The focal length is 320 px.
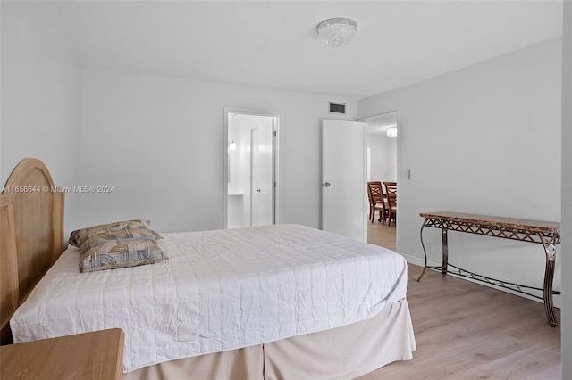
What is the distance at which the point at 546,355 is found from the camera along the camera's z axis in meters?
2.11

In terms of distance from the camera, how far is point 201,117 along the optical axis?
13.6 ft

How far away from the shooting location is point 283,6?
7.66 feet

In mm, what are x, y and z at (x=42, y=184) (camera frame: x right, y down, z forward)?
(-1463, -35, 1938)

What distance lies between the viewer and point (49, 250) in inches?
83.4

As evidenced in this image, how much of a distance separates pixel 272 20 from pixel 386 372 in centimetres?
261

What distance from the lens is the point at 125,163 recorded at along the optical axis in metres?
3.79

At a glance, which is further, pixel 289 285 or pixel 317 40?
pixel 317 40

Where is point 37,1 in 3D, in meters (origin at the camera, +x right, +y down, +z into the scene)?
(-1.44, -1.09, 1.87)

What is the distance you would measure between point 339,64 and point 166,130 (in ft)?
7.18

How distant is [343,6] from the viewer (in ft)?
7.61

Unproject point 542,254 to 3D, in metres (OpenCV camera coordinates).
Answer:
(2.35, 0.59, 2.96)

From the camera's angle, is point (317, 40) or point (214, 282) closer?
point (214, 282)

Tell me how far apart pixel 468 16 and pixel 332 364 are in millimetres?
2658

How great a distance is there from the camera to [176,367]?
153 cm

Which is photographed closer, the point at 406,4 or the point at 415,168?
the point at 406,4

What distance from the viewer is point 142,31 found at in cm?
273

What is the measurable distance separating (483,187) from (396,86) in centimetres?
177

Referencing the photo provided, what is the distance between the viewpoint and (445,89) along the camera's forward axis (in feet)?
12.6

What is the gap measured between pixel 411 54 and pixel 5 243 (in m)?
3.47

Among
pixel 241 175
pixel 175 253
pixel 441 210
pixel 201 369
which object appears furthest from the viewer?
pixel 241 175

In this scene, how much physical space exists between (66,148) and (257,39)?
1.92 m

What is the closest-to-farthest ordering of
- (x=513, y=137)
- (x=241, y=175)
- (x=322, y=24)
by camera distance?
(x=322, y=24), (x=513, y=137), (x=241, y=175)
